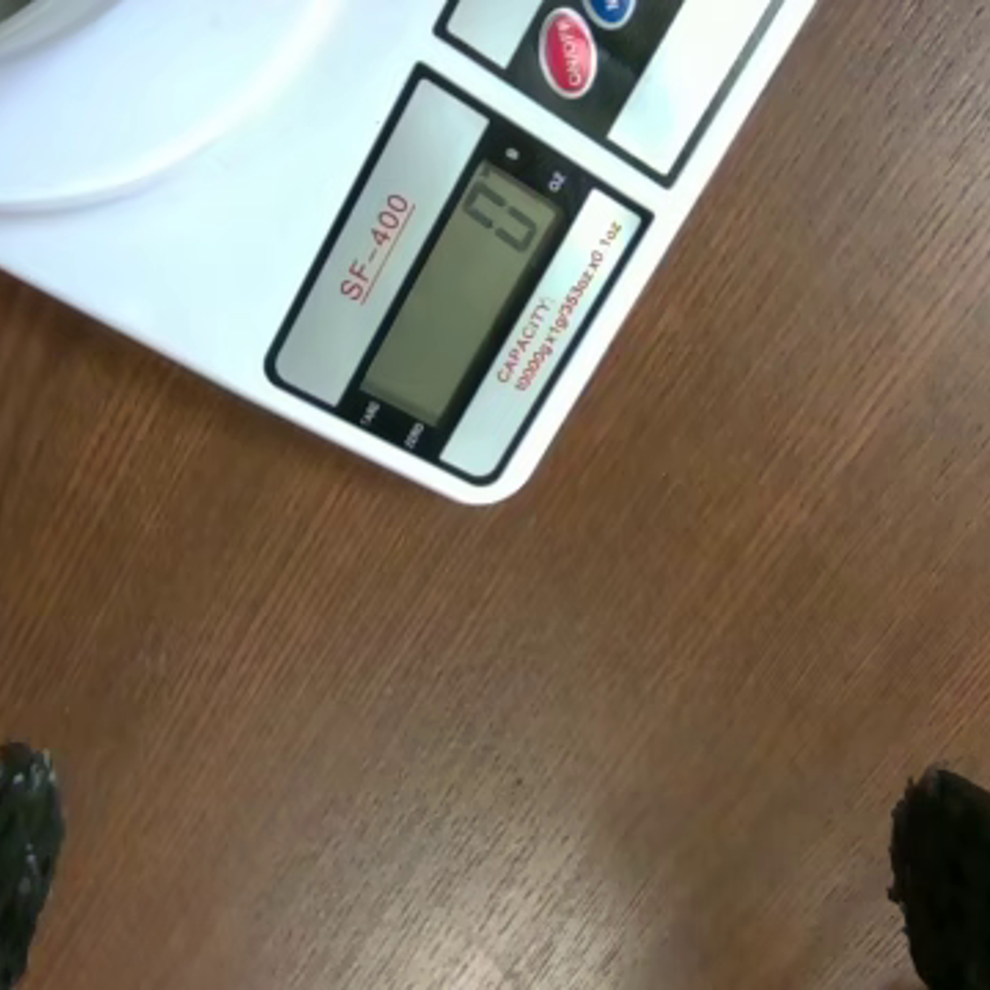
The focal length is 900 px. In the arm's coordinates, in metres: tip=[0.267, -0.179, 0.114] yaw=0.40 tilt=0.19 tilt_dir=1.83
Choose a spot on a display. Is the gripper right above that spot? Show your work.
Display: at (501, 221)
Going straight down, the gripper lands at: (476, 502)
Error right in the picture ≈ 0.005 m
Error up in the picture ≈ 0.064 m
Picture right, in the arm's axes = (cos(yaw), sin(yaw)) = (cos(0.40), sin(0.40)) = (0.921, 0.389)
Picture up, in the arm's axes = (-sin(yaw), cos(yaw)) = (-0.389, 0.921)
Move = error right × picture right + error up × picture up = 0.005 × (0.921, 0.389) + 0.064 × (-0.389, 0.921) = (-0.020, 0.061) m
Goal = tip + move = (0.267, -0.179) + (-0.020, 0.061) = (0.247, -0.118) m
Length of the move = √((-0.020)² + 0.061²) = 0.064 m
Lined up (within 0.02 m)? 0.064 ≥ 0.02, so no
